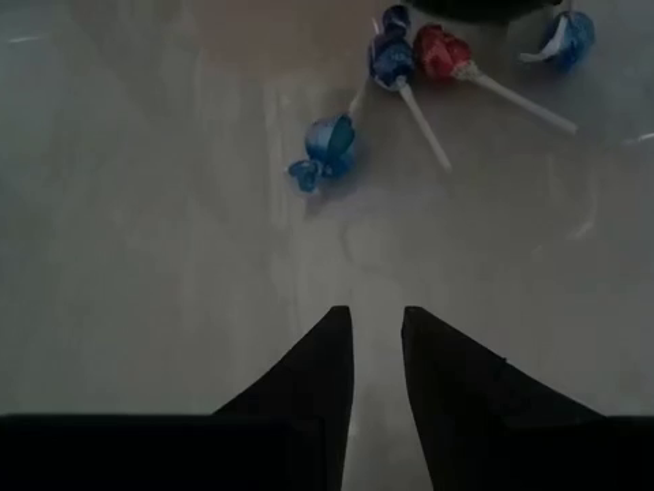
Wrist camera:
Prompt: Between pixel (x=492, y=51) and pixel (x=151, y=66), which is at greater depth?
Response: pixel (x=151, y=66)

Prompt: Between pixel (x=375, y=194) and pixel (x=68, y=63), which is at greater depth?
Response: pixel (x=68, y=63)

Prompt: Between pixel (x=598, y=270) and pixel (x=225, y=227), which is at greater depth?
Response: pixel (x=225, y=227)

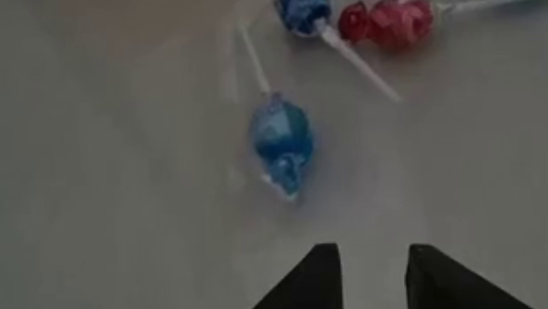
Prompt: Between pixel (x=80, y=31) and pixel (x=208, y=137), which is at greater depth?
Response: pixel (x=80, y=31)

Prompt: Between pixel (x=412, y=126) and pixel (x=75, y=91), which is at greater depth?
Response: pixel (x=75, y=91)

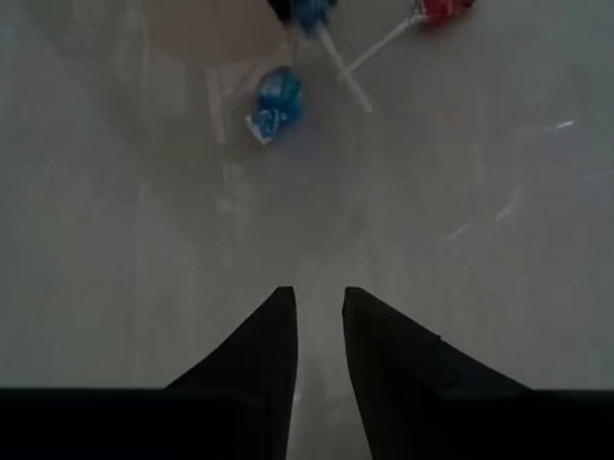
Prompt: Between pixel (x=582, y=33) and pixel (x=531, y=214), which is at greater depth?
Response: pixel (x=582, y=33)

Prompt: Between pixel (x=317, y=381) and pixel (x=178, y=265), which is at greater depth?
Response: pixel (x=178, y=265)

